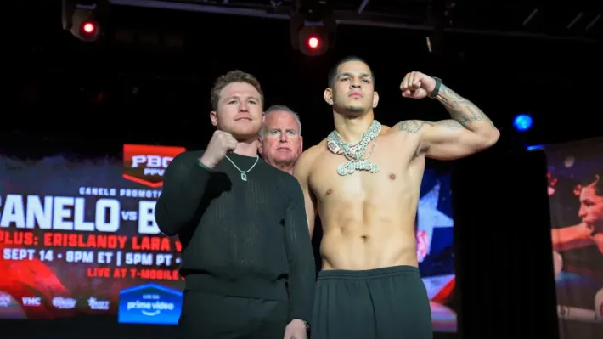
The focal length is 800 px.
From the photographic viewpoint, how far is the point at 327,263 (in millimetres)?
3651

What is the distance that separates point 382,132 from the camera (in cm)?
386

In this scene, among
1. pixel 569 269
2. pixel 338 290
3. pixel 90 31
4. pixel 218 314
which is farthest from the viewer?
pixel 569 269

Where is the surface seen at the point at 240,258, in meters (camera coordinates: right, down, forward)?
(-0.22, 0.32, 2.88)

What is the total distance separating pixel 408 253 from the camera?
3.59m

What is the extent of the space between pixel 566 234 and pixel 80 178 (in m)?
4.60

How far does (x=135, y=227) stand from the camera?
7.35 metres

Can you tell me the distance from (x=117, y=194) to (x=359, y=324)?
435 cm

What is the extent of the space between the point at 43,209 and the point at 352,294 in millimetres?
4514

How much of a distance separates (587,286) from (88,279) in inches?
180

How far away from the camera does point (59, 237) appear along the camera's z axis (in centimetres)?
725

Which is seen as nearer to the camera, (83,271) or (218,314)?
(218,314)

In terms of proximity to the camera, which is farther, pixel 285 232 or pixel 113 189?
pixel 113 189

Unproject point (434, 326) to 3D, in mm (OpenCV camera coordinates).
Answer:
(1306, 1544, 7842)

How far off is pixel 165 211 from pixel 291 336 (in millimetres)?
649

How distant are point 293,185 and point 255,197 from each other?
23 centimetres

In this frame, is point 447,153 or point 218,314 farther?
point 447,153

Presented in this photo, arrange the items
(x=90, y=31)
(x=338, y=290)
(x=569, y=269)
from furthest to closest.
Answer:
(x=569, y=269)
(x=90, y=31)
(x=338, y=290)

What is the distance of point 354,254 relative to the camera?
11.8 feet

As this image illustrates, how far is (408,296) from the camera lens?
3.50 m

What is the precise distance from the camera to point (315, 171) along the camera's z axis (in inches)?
150

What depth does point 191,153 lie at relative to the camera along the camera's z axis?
3059 mm

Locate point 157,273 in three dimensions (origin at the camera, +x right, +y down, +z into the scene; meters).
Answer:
(-1.32, 0.95, 7.34)
